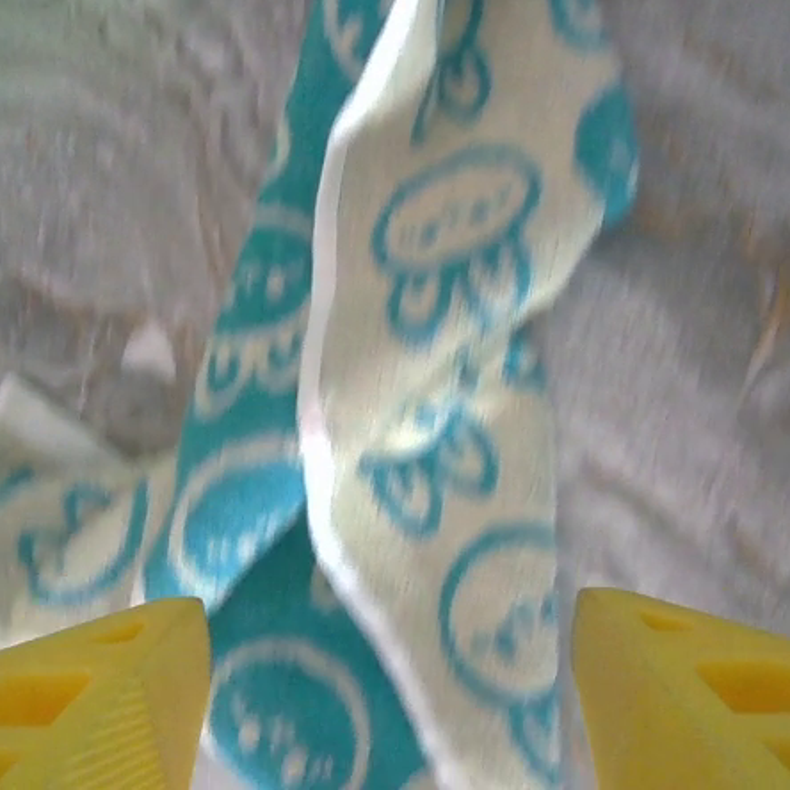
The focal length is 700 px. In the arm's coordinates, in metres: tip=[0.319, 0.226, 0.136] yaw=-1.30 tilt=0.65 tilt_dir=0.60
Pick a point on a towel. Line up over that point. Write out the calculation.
Towel: pixel (351, 500)
Spot straight below the gripper: (481, 549)
Gap right in the picture ≈ -0.037 m
Gap up in the picture ≈ 0.014 m
Picture right, in the arm's axes = (cos(yaw), sin(yaw)) = (cos(-1.30), sin(-1.30)) = (0.267, -0.964)
Picture up, in the arm's axes = (-sin(yaw), cos(yaw)) = (0.964, 0.267)
Move = gap right × picture right + gap up × picture up = -0.037 × (0.267, -0.964) + 0.014 × (0.964, 0.267) = (0.004, 0.039) m
New position = tip + move = (0.319, 0.226) + (0.004, 0.039) = (0.323, 0.265) m
Distance to move = √(0.004² + 0.039²) = 0.039 m
Lined up before the move (within 0.02 m)? 0.039 ≥ 0.02, so no
